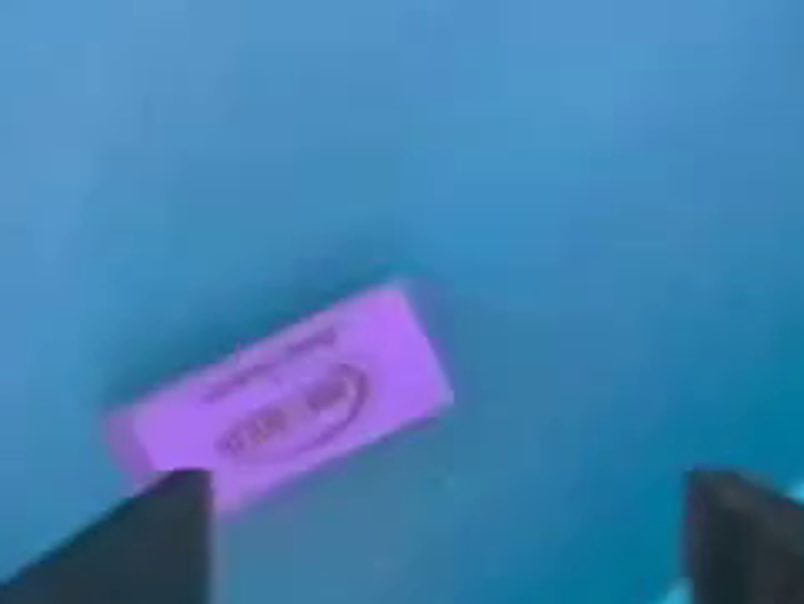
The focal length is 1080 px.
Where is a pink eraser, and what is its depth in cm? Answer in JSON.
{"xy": [261, 418], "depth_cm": 16.0}
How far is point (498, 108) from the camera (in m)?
0.164
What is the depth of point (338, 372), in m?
0.160
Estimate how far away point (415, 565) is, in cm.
17.6
